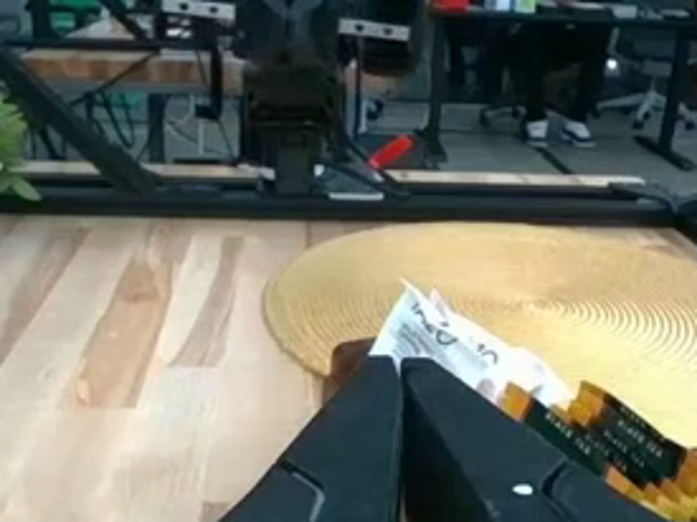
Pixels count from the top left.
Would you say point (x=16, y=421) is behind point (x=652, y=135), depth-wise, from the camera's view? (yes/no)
No
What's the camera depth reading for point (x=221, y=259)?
Approximately 63.2 cm
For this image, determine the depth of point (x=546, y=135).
Approximately 417.1 cm
